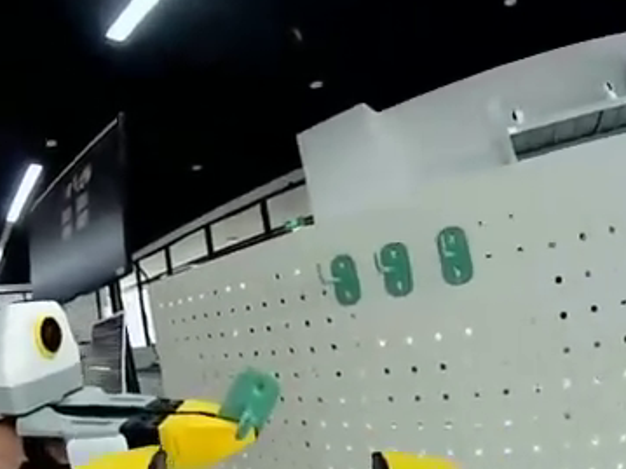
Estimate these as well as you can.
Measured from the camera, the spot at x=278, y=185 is 407.4 centimeters away.
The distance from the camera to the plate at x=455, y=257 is 27.4 centimeters.
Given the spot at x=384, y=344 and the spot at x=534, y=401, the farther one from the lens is the spot at x=384, y=344.
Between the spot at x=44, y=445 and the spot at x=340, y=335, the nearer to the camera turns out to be the spot at x=44, y=445.
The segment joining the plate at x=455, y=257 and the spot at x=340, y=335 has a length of 12.7 centimeters.
